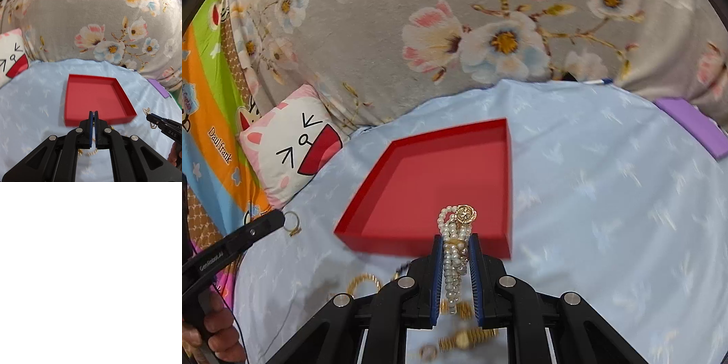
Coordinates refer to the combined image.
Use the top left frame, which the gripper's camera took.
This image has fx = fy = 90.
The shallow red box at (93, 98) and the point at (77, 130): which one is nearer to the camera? point at (77, 130)
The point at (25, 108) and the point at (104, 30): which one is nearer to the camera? point at (25, 108)
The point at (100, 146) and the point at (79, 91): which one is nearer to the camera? point at (100, 146)
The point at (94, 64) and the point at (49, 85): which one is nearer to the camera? point at (49, 85)
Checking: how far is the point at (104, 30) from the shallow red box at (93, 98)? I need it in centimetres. 40.7
